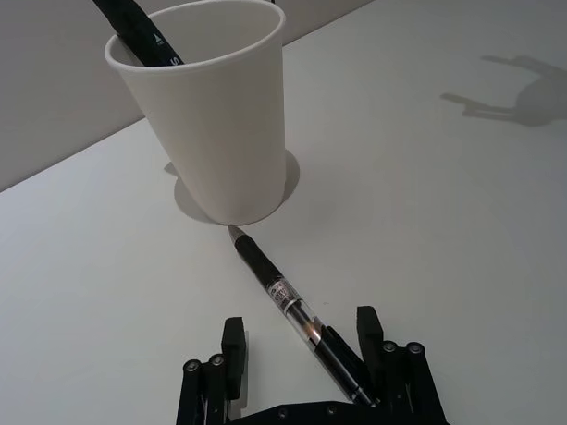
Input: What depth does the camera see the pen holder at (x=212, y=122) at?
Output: 163 mm
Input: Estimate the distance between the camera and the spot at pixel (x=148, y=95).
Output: 154 mm
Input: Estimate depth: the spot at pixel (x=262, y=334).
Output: 178 mm
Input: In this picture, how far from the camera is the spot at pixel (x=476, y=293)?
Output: 179 mm
